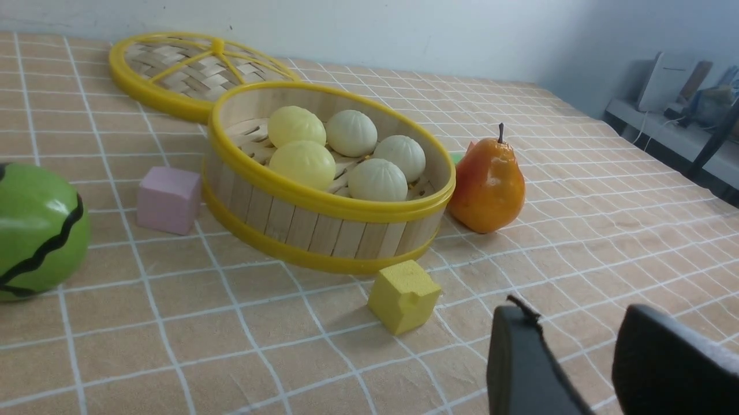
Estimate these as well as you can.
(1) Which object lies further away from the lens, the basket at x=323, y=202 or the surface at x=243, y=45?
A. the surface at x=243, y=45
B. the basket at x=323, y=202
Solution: A
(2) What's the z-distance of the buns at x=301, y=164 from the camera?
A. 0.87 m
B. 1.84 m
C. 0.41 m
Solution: C
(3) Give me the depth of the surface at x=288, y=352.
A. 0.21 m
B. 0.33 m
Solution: B
